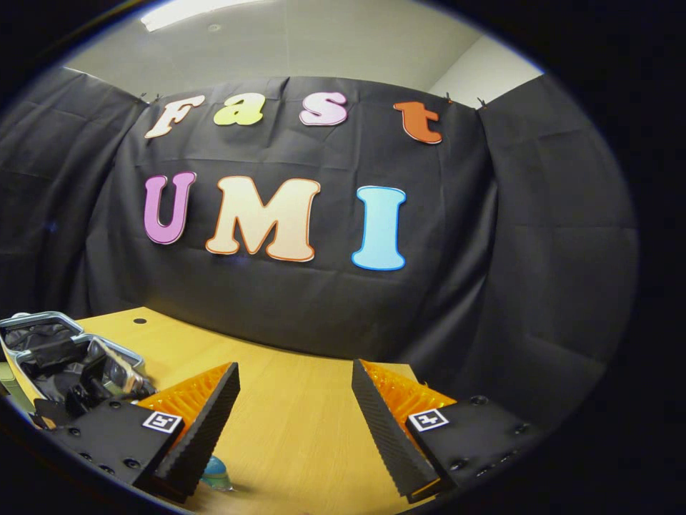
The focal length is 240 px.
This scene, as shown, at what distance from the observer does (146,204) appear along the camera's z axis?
2.167 feet

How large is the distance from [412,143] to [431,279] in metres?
0.591

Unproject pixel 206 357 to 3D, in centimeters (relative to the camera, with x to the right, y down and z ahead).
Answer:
(-37.5, 32.9, 50.7)

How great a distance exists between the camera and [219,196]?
714mm

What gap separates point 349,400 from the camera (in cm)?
48.1

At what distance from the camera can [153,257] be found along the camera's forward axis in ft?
2.215

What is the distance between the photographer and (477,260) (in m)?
0.763

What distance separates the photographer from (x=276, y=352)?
66.6 cm

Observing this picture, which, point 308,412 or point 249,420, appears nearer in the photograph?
point 249,420

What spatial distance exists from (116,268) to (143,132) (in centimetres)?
84.4

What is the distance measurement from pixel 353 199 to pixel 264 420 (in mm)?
766

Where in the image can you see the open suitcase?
(56, 351)

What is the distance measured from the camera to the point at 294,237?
744 mm

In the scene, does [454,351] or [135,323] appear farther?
[454,351]

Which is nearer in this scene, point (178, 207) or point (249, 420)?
point (249, 420)

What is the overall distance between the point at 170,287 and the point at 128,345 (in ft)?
1.088

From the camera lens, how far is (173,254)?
688mm

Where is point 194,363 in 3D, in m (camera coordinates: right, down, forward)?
(-0.385, 0.328, 0.461)
